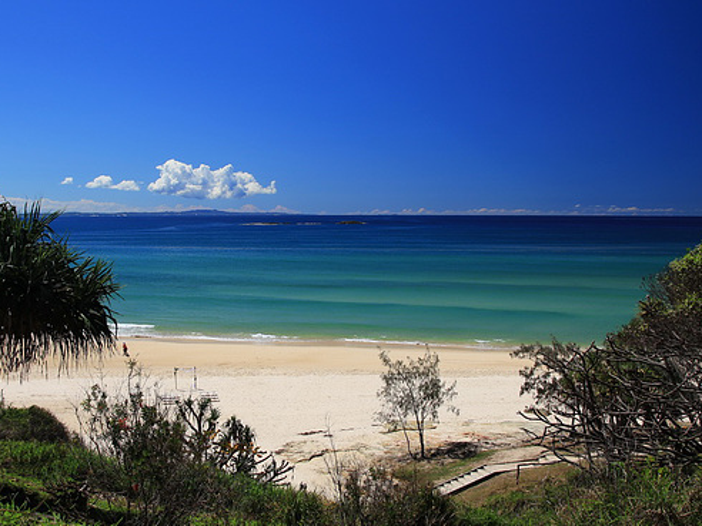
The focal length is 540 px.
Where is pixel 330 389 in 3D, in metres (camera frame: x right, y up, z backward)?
(-0.84, -5.08, -21.70)

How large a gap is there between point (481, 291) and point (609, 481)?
46400mm

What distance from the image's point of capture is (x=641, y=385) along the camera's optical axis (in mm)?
6671

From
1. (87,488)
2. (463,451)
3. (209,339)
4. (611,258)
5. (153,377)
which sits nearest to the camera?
(87,488)

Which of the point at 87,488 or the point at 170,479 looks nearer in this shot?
the point at 170,479

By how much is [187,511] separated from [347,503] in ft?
5.52

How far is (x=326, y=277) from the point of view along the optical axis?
6122 centimetres

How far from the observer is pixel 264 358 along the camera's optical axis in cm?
2719

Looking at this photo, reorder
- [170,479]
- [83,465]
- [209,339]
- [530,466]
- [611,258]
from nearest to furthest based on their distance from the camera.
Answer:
[170,479]
[83,465]
[530,466]
[209,339]
[611,258]

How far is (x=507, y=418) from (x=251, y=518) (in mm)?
13608

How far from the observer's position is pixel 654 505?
16.5 ft

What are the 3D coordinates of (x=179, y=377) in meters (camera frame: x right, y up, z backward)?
(-7.48, -4.97, -23.38)

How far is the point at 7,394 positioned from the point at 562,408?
1918 cm

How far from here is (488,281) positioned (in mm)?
57847

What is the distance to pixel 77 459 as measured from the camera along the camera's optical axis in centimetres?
907

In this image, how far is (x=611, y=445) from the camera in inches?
212

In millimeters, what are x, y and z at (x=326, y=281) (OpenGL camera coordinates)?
(-2675, -1993, -57566)

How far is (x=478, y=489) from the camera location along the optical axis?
11574 millimetres

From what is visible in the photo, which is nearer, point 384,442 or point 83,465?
point 83,465

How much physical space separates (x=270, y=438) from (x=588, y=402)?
37.7 ft

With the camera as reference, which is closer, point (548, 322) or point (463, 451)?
point (463, 451)

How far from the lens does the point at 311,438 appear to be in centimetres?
1606

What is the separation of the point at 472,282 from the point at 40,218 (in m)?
52.1
